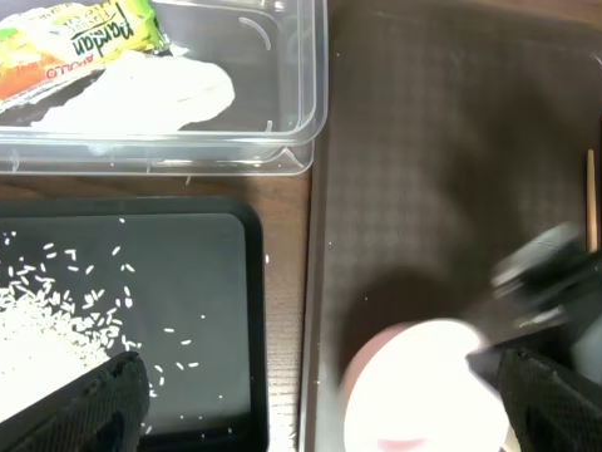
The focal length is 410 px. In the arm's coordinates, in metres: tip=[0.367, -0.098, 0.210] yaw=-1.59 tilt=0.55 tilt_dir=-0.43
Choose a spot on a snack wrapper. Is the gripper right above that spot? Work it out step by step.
Snack wrapper: at (9, 62)
Where the gripper would land: (249, 283)
Offset right in the image ~ -0.156 m
Offset up in the image ~ 0.142 m
Image right, in the arm's axes = (cos(yaw), sin(yaw)) = (cos(-1.59), sin(-1.59)) = (-0.019, -1.000)
Image up, in the arm's axes = (-sin(yaw), cos(yaw)) = (1.000, -0.019)
Move = offset right * image right + offset up * image up = -0.156 * (-0.019, -1.000) + 0.142 * (1.000, -0.019) = (0.145, 0.153) m
New position = tip + move = (0.367, -0.098) + (0.145, 0.153) = (0.512, 0.055) m
Distance to move = sqrt(0.145**2 + 0.153**2) = 0.211 m
Lined up (within 0.02 m)? 0.211 >= 0.02, so no
